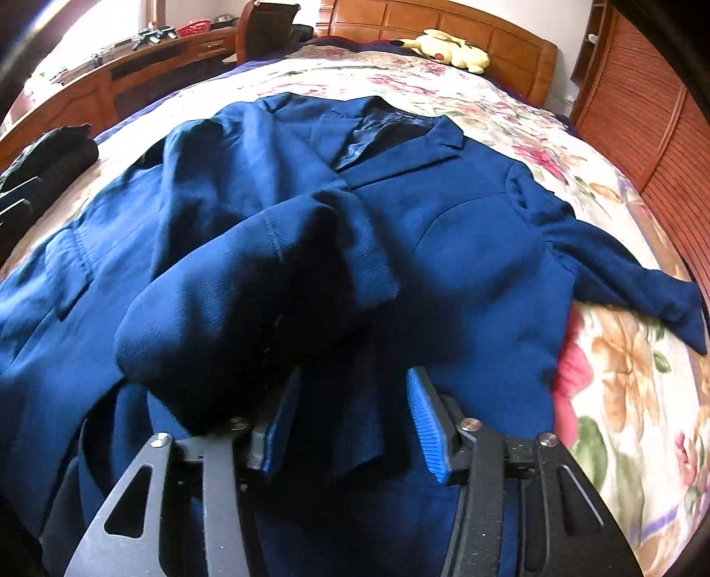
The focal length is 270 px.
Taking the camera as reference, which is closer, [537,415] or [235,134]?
[537,415]

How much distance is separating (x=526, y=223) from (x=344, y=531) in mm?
252

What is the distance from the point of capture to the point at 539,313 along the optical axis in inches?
6.05

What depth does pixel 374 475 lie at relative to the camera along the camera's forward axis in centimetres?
9.7

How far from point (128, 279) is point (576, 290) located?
1.091ft

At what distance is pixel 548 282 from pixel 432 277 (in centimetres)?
9.5

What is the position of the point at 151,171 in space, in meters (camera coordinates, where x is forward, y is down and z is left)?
(0.211, -0.142, 0.219)

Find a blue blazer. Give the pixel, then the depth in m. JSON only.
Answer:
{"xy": [466, 248], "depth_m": 0.181}

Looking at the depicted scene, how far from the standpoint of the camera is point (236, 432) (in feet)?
0.228

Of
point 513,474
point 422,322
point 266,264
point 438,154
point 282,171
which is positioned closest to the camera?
point 513,474

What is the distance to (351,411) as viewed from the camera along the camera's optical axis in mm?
111

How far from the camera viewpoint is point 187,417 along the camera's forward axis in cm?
7.1

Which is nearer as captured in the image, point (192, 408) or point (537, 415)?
point (192, 408)

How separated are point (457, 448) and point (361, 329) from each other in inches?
3.02

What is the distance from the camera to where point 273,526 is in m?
0.080

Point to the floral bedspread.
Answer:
(621, 377)

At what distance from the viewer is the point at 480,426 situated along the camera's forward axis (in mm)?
73

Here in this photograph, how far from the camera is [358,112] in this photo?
32.3 centimetres

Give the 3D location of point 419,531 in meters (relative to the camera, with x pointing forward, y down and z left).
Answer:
(0.080, 0.094, -0.027)
